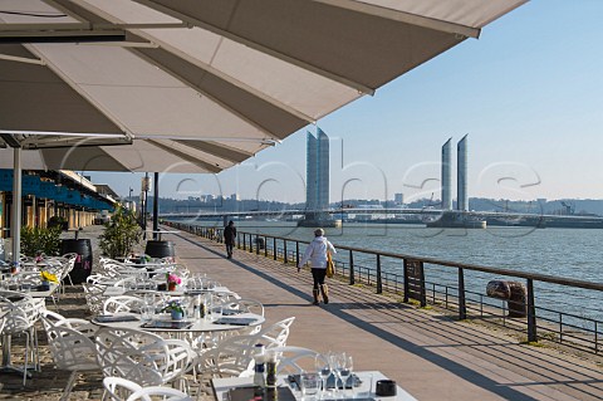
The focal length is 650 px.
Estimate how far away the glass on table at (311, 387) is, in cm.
334.6
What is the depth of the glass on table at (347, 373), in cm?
355.5
